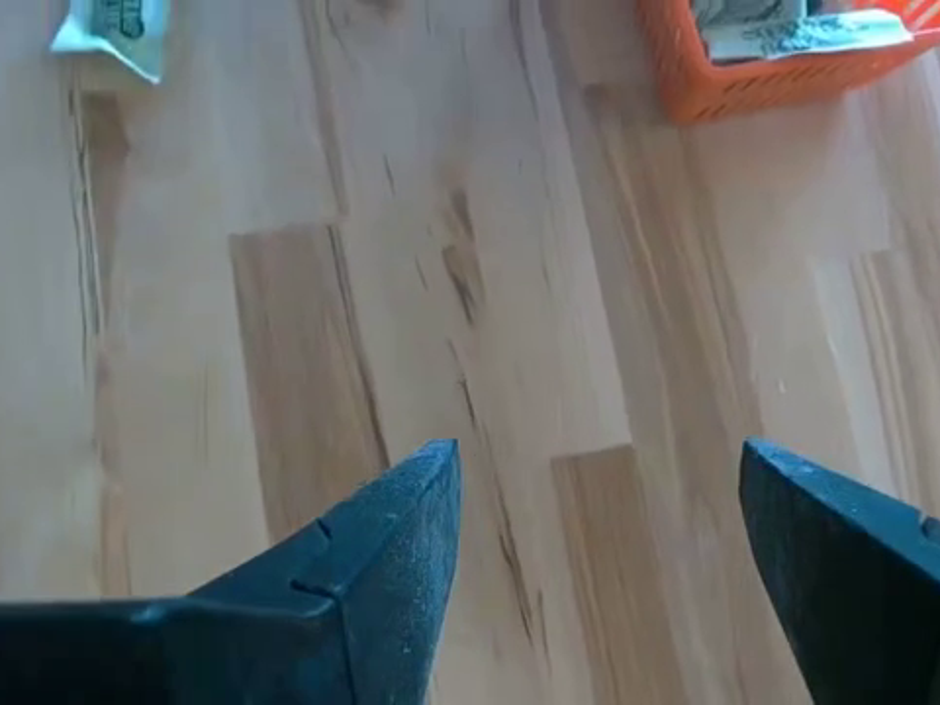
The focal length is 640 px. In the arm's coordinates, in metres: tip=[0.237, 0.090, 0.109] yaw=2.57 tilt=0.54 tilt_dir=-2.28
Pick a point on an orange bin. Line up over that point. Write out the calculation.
Orange bin: at (709, 91)
Where the gripper would land: (550, 466)
Offset right in the image: about 0.051 m
Offset up in the image: about 0.127 m
Image right, in the arm's axes = (cos(yaw), sin(yaw)) = (cos(2.57), sin(2.57)) = (-0.841, 0.541)
Image up, in the arm's axes = (-sin(yaw), cos(yaw)) = (-0.541, -0.841)
Move = offset right * image right + offset up * image up = 0.051 * (-0.841, 0.541) + 0.127 * (-0.541, -0.841) = (-0.112, -0.079) m
Target = tip + move = (0.237, 0.090) + (-0.112, -0.079) = (0.125, 0.011) m
Distance to move = sqrt((-0.112)^2 + (-0.079)^2) = 0.137 m
Lined up before the move (within 0.02 m)? 0.137 >= 0.02, so no
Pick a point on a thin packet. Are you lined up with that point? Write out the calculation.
Thin packet: at (833, 36)
Where the gripper would land: (550, 466)
Offset right in the image: about 0.090 m
Offset up in the image: about 0.141 m
Image right, in the arm's axes = (cos(yaw), sin(yaw)) = (cos(2.57), sin(2.57)) = (-0.841, 0.541)
Image up, in the arm's axes = (-sin(yaw), cos(yaw)) = (-0.541, -0.841)
Move = offset right * image right + offset up * image up = 0.090 * (-0.841, 0.541) + 0.141 * (-0.541, -0.841) = (-0.152, -0.070) m
Target = tip + move = (0.237, 0.090) + (-0.152, -0.070) = (0.085, 0.020) m
Distance to move = sqrt((-0.152)^2 + (-0.070)^2) = 0.167 m
Lined up (within 0.02 m)? 0.167 >= 0.02, so no
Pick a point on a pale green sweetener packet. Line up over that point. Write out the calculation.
Pale green sweetener packet: at (118, 28)
Where the gripper would land: (550, 466)
Offset right in the image: about -0.162 m
Offset up in the image: about 0.160 m
Image right, in the arm's axes = (cos(yaw), sin(yaw)) = (cos(2.57), sin(2.57)) = (-0.841, 0.541)
Image up, in the arm's axes = (-sin(yaw), cos(yaw)) = (-0.541, -0.841)
Move = offset right * image right + offset up * image up = -0.162 * (-0.841, 0.541) + 0.160 * (-0.541, -0.841) = (0.050, -0.222) m
Target = tip + move = (0.237, 0.090) + (0.050, -0.222) = (0.287, -0.132) m
Distance to move = sqrt(0.050^2 + (-0.222)^2) = 0.228 m
Lined up before the move (within 0.02 m)? 0.228 >= 0.02, so no
